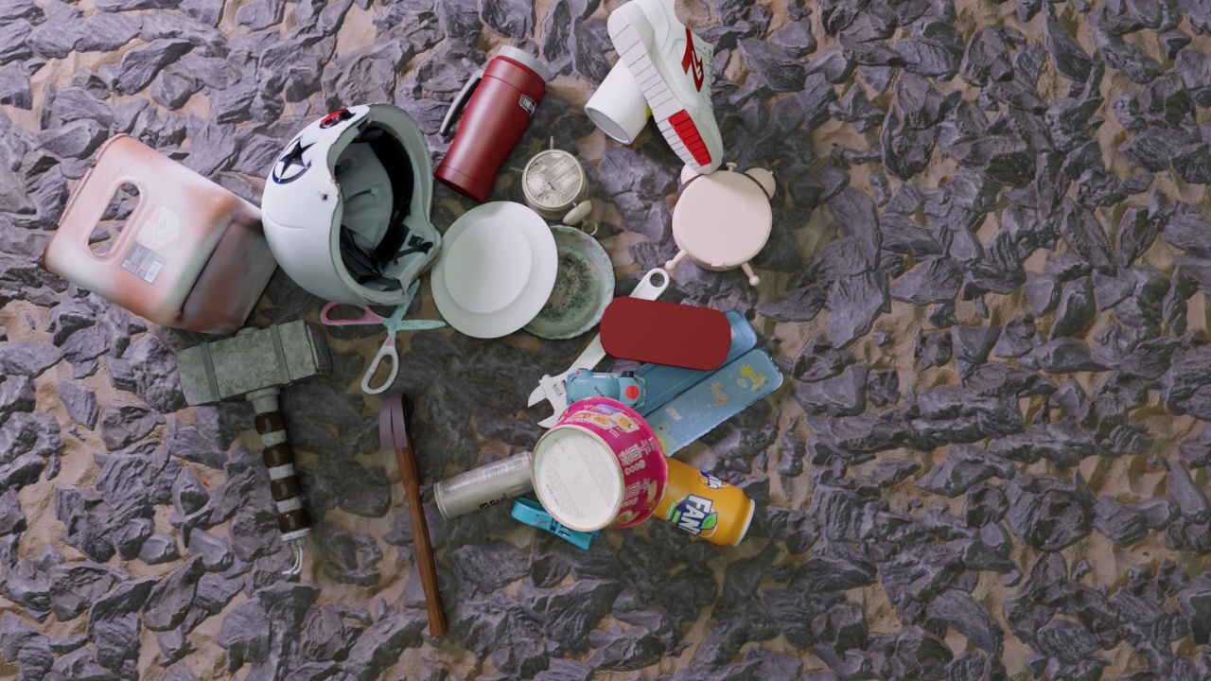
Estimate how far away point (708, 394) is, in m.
1.177
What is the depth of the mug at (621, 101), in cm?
118.1
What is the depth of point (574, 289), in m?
1.163
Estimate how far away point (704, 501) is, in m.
1.106
